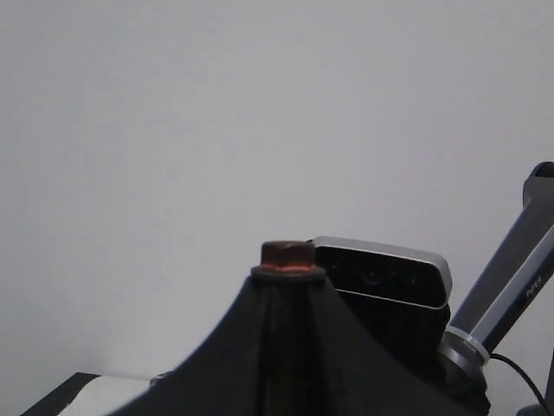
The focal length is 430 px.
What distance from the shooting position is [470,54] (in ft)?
1.981

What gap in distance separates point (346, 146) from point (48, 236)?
1.702 feet

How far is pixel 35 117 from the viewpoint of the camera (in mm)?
693

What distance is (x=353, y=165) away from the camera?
65.8 centimetres

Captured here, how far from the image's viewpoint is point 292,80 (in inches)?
25.29

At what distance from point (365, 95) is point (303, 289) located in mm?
567

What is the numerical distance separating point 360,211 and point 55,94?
1.691 ft

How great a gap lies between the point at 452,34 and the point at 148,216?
53.6 cm

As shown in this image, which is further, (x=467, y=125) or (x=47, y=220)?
(x=47, y=220)

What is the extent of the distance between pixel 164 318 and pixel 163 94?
1.236ft

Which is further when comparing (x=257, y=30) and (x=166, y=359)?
(x=166, y=359)

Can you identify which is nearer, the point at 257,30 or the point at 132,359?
the point at 257,30

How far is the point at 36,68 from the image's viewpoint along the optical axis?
2.227 feet

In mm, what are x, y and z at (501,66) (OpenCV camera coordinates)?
(312, -172, 602)

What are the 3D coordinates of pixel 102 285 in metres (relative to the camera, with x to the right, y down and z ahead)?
(-0.301, 0.165, 0.739)

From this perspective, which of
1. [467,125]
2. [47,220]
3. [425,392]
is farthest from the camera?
[47,220]

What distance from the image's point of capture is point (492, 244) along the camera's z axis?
657 mm

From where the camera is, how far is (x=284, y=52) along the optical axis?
0.635m

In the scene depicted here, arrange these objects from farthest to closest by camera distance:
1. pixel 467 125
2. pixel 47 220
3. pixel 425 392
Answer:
pixel 47 220, pixel 467 125, pixel 425 392

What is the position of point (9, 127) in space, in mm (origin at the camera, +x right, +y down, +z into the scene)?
(-435, -100, 699)

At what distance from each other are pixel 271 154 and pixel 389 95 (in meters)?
0.196

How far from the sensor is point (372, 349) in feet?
0.265

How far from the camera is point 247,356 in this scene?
3.05 inches
